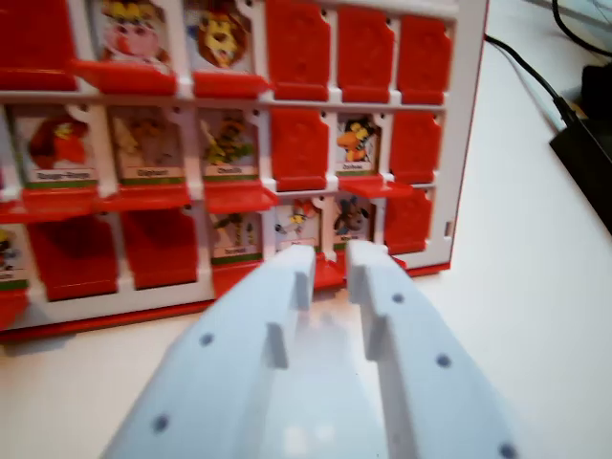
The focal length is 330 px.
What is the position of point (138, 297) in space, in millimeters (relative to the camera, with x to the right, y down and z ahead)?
(-73, 33, 142)

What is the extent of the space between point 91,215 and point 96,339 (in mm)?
57

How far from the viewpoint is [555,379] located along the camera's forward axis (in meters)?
0.19

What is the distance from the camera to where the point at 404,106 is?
0.16m

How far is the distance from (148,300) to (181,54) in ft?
0.33

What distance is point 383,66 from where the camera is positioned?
0.493 feet

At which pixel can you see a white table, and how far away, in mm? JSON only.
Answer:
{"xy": [535, 287], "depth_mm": 222}

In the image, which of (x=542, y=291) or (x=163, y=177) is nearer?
(x=163, y=177)

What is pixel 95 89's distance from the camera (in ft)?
0.38

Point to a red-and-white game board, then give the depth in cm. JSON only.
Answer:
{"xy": [459, 143], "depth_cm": 17.5}

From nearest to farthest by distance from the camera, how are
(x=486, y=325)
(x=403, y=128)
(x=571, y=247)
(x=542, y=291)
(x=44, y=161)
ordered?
1. (x=44, y=161)
2. (x=403, y=128)
3. (x=486, y=325)
4. (x=542, y=291)
5. (x=571, y=247)

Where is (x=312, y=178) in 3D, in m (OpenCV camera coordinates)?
(0.001, -0.019, 0.154)

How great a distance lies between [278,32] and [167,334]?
13.9 cm

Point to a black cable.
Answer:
(535, 72)

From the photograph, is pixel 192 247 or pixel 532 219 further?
pixel 532 219

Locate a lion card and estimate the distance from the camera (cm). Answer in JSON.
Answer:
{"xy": [222, 38], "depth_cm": 12.9}

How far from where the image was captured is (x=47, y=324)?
0.13m

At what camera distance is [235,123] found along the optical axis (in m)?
0.14

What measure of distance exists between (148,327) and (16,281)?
5.3cm

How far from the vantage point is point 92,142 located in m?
0.12

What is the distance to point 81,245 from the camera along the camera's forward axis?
129 millimetres
